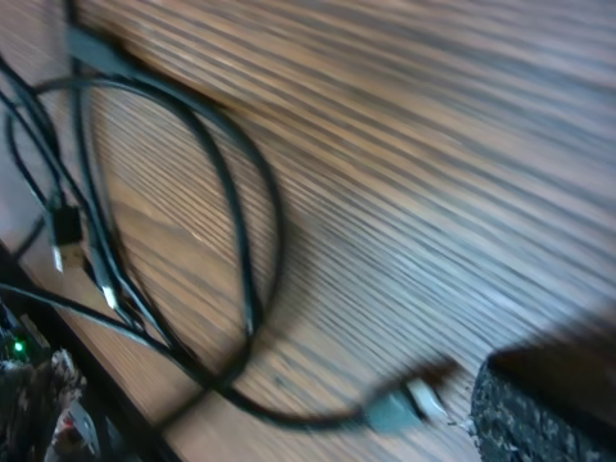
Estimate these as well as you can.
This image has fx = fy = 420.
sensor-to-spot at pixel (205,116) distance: 12.6 cm
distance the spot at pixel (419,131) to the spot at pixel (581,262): 3.8 cm
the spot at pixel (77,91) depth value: 17.3 cm
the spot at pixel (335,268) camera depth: 11.7 cm
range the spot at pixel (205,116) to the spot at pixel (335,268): 6.1 cm
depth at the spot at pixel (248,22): 10.2 cm
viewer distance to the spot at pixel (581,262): 7.8 cm
